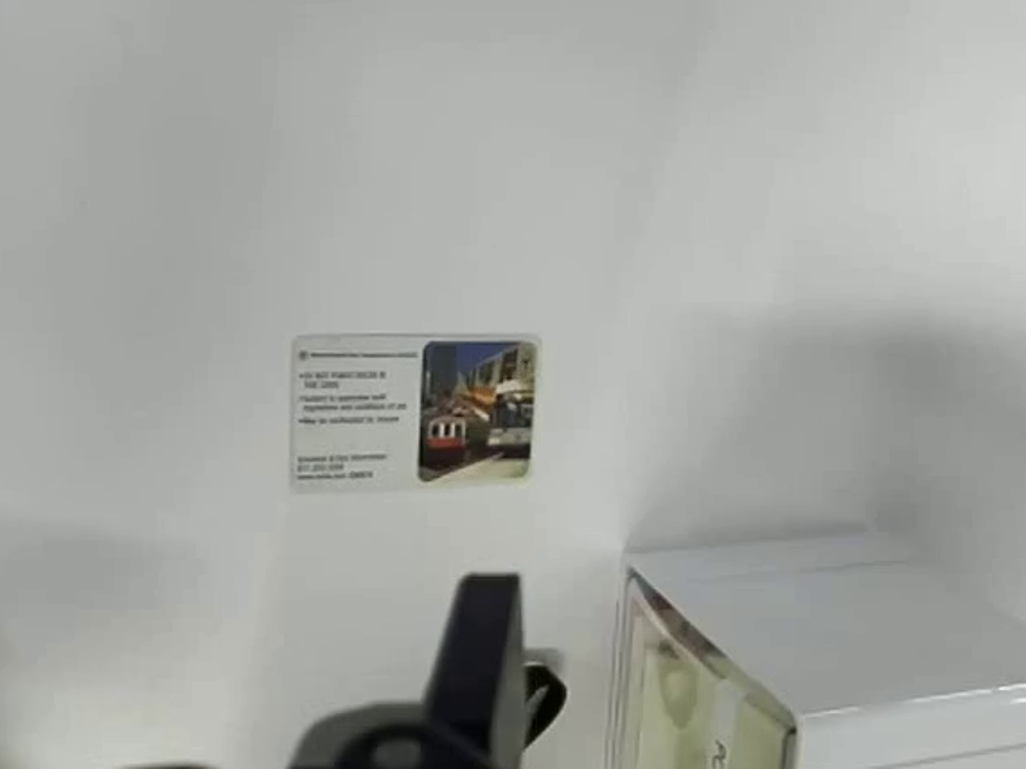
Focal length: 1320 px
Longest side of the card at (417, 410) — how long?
about 8.3 centimetres
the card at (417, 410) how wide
about 5.1 centimetres
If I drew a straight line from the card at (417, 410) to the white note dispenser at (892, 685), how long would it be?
about 17.9 centimetres
